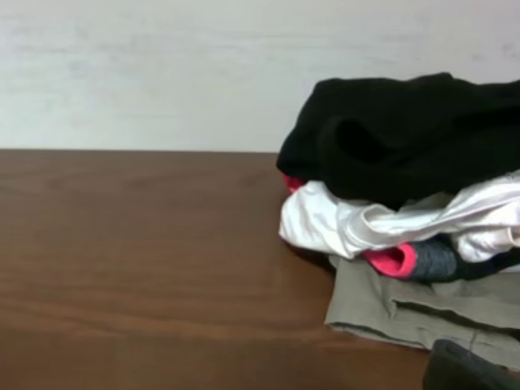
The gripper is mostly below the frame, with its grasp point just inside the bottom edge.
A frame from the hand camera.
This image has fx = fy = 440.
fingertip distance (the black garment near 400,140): 26.7 cm
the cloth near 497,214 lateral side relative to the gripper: right
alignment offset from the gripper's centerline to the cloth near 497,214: right: 19.0 cm, down: 5.0 cm
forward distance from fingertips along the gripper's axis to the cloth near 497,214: 19.1 cm
